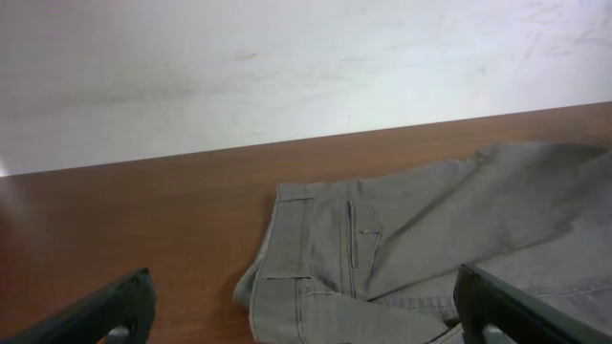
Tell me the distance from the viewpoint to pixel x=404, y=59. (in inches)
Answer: around 22.7 inches
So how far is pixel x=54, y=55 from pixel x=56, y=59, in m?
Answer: around 0.006 meters
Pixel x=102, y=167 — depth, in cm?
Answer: around 59.5 centimeters
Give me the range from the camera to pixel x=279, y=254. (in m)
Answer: around 0.351 meters
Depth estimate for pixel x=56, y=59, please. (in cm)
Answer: around 51.9 centimeters
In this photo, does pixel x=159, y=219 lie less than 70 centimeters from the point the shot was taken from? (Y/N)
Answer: Y
